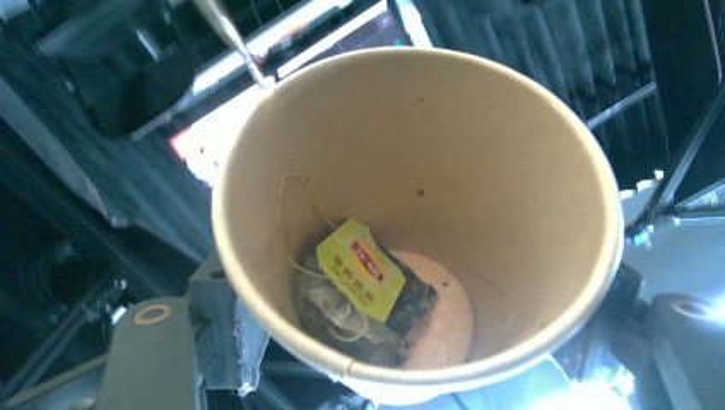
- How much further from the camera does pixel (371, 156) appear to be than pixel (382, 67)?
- Approx. 2.9 cm
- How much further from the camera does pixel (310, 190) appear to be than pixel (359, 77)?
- Approx. 2.2 cm
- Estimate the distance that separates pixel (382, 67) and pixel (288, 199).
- Approx. 4.1 cm
